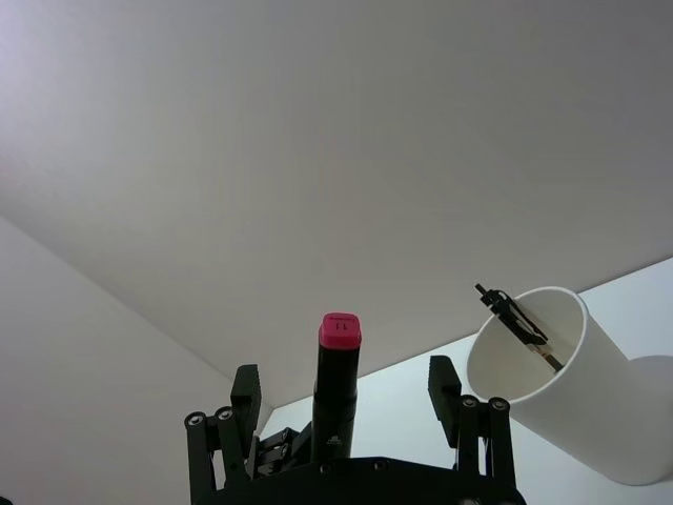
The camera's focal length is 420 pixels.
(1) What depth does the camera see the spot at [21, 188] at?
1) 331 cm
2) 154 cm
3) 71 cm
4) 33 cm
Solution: 3
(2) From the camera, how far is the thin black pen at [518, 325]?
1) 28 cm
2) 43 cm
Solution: 1
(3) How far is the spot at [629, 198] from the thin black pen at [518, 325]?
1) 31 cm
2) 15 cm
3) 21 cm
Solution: 2
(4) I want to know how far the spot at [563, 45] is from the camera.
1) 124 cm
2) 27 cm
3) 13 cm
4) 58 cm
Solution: 2
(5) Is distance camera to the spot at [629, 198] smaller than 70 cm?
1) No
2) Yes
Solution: 2
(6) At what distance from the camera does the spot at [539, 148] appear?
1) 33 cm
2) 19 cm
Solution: 1
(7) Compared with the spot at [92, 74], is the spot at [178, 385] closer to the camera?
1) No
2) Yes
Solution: 1
